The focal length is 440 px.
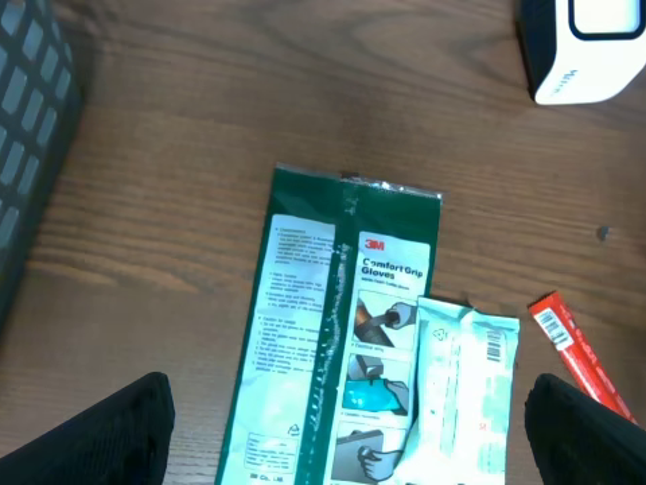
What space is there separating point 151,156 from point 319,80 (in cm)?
15.7

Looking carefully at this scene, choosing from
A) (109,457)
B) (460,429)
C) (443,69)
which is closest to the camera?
(109,457)

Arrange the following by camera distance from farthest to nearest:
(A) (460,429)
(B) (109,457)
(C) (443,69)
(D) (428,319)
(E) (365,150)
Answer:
(C) (443,69) → (E) (365,150) → (D) (428,319) → (A) (460,429) → (B) (109,457)

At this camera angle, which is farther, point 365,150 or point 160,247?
point 365,150

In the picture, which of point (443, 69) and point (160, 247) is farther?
point (443, 69)

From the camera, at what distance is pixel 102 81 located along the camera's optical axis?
371mm

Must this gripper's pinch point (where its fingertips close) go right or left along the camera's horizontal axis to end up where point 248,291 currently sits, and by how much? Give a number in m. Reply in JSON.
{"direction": "left", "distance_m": 0.061}

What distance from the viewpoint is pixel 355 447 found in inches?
12.00

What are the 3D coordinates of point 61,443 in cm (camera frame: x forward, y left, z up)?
(6.6, 3.9, -3.0)

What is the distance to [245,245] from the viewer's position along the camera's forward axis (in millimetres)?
347

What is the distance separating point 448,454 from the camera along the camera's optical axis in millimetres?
294

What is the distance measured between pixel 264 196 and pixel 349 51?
0.157 meters

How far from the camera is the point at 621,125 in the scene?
400 mm

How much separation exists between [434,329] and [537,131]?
0.215 m

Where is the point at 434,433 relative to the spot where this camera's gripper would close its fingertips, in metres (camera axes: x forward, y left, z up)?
(0.202, -0.073, -0.098)

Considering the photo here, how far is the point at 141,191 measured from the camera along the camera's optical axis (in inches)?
13.83

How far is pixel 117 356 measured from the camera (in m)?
0.322

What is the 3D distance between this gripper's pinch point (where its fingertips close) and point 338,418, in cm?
23.0

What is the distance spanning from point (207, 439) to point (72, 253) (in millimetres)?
171

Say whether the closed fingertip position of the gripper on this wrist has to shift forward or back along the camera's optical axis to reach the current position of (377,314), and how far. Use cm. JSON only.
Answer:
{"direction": "forward", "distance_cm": 23.4}

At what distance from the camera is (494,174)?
37.8cm

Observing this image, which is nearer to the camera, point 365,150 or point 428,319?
point 428,319

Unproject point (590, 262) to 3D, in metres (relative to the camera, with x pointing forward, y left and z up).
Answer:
(0.365, -0.232, -0.017)

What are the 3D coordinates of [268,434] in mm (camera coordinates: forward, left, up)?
(301, 37, -132)

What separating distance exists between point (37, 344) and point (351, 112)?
0.301m

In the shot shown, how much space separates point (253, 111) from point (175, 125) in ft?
0.213

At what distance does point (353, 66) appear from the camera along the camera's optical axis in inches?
15.45
